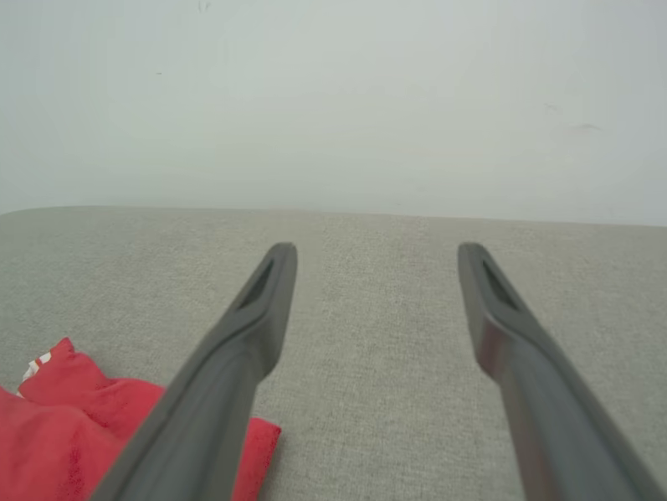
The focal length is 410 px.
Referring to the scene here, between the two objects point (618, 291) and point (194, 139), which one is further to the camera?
point (194, 139)

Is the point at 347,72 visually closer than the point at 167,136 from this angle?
Yes

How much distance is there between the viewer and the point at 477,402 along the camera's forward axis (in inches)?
10.37

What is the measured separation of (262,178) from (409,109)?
280 millimetres

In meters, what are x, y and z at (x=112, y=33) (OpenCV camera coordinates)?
(-0.350, -0.345, 0.661)

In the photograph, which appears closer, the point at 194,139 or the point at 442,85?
the point at 442,85

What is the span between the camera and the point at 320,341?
0.327 meters

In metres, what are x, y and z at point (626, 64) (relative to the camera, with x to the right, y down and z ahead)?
(0.372, -0.236, 0.472)

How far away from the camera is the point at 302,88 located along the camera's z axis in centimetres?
61.5

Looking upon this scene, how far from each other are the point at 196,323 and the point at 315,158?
0.382 metres

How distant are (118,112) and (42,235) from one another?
0.913ft

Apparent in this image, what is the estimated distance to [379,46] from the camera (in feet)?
1.809

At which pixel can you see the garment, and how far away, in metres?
(7, 454), 0.240 metres

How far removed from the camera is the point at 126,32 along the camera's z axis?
2.144ft

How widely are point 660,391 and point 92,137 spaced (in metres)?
0.903

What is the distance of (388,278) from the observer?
385mm

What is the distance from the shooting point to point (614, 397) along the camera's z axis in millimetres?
252

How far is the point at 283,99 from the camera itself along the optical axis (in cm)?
63.3
